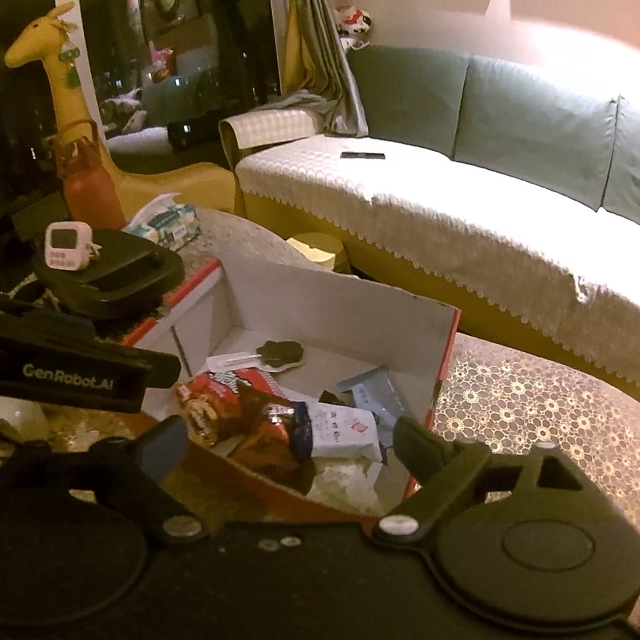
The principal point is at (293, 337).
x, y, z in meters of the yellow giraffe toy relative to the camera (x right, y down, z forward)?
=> (-0.692, -0.734, 0.811)
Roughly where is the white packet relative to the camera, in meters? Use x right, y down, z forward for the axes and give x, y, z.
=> (0.044, 0.078, 0.298)
